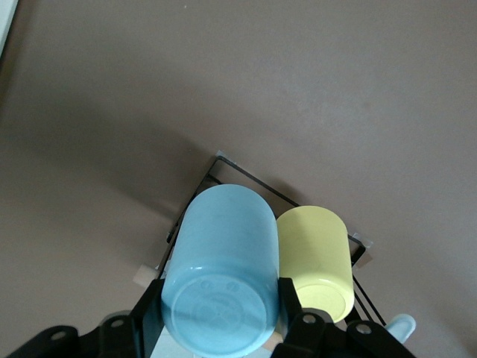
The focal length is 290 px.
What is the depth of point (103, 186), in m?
0.357
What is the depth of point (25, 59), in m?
0.312
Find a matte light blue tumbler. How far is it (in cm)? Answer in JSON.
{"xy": [220, 289], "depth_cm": 12.6}
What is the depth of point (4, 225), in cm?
37.1
